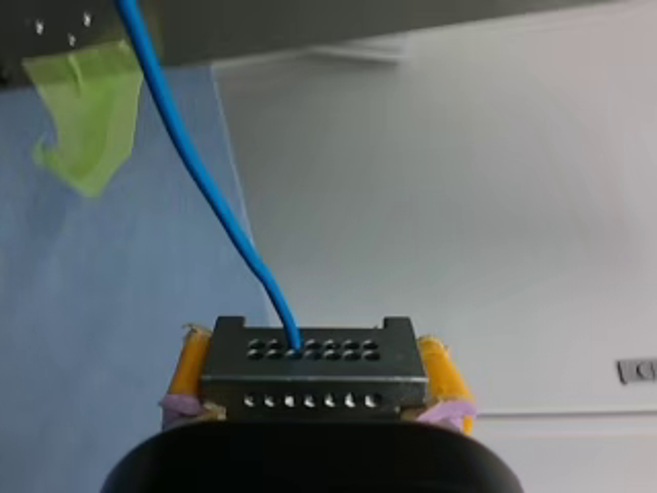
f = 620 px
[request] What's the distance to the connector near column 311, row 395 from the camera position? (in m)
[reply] 0.109 m
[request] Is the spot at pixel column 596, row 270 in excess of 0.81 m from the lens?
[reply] no
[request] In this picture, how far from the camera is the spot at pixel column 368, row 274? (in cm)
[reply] 62.5 cm
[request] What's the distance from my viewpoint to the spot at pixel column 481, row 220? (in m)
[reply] 0.624 m
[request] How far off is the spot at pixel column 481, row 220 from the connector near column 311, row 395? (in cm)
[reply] 54.1 cm
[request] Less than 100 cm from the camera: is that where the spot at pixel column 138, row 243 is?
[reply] yes
